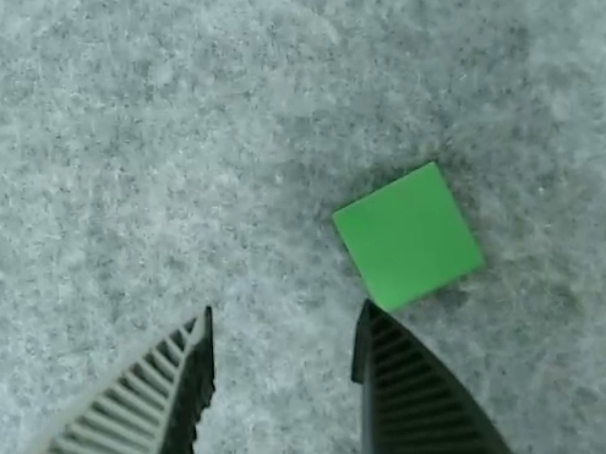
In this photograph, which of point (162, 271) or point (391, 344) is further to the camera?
point (162, 271)

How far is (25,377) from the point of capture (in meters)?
0.18

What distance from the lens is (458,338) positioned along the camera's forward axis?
183 millimetres

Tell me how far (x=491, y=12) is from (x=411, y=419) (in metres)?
0.14

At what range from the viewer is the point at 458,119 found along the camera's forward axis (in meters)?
0.18

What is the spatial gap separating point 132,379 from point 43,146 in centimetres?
11.2

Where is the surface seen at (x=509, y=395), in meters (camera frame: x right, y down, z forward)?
(0.068, 0.055, 0.184)

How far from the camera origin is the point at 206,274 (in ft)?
0.60

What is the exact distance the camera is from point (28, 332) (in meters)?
0.18

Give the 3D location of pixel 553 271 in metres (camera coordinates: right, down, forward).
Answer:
(0.081, 0.014, 0.183)

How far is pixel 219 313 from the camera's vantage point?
0.18 m

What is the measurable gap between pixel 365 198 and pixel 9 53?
125 millimetres

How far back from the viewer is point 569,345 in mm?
184

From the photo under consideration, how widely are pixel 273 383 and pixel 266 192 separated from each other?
6.4 centimetres

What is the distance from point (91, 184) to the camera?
18.0cm

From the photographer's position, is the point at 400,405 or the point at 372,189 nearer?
the point at 400,405

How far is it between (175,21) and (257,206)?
65 millimetres

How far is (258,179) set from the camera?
0.18 m

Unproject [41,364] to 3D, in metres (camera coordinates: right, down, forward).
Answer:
(-0.088, 0.046, 0.181)

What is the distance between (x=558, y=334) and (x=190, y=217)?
126mm
